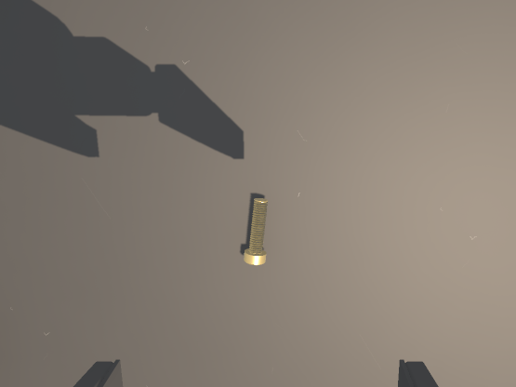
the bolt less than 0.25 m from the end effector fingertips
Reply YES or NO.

YES

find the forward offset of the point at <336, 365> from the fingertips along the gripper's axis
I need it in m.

0.195 m

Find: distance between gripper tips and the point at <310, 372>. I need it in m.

0.234 m

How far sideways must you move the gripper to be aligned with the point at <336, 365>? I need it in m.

0.042 m right

